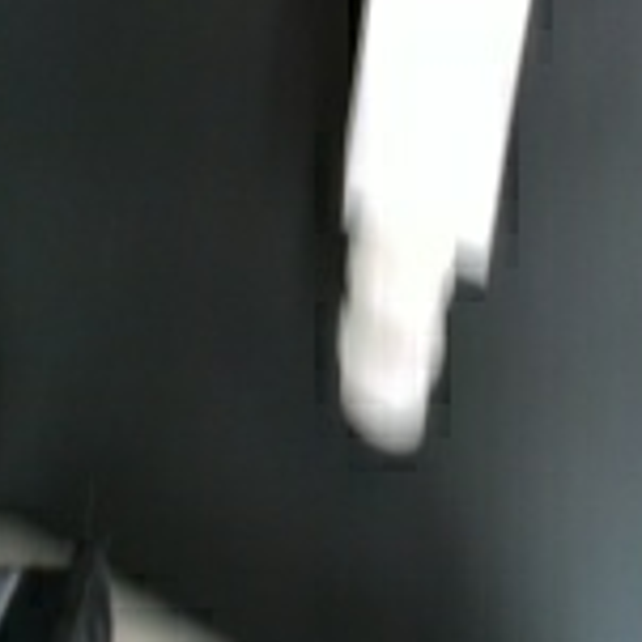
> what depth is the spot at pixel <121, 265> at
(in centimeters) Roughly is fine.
The estimated depth of the spot at pixel <121, 265> from the camera is 17 cm.
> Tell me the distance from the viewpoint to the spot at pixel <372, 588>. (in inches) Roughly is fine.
From where the picture was taken, the spot at pixel <372, 588> is about 7 in away.
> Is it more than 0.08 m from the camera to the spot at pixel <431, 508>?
Yes.
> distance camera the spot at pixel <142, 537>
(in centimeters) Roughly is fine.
Seen from the camera, the spot at pixel <142, 537> lies at a depth of 19 cm.
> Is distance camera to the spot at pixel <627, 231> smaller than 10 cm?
No.
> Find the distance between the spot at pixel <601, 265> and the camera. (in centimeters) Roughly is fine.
In this image, the depth of the spot at pixel <601, 265> is roughly 17 cm.
